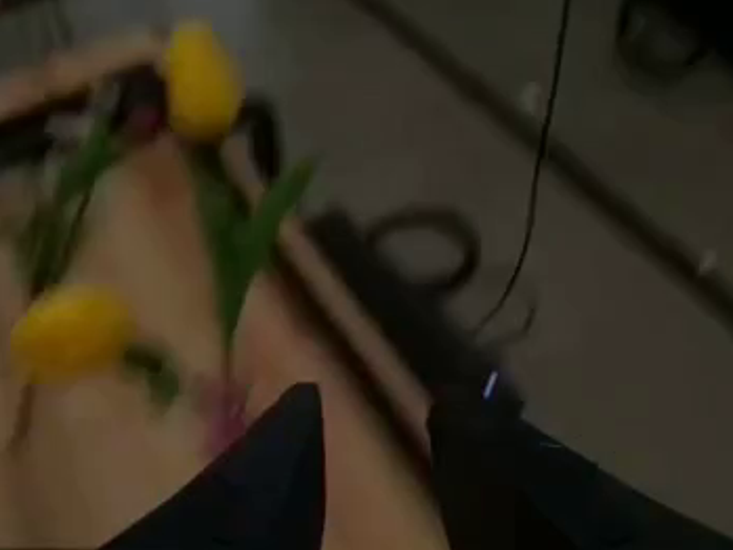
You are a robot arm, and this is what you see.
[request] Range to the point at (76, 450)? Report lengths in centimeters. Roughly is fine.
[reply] 52
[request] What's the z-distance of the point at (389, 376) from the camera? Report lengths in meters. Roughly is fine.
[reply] 0.54
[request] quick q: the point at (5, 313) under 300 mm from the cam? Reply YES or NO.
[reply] NO
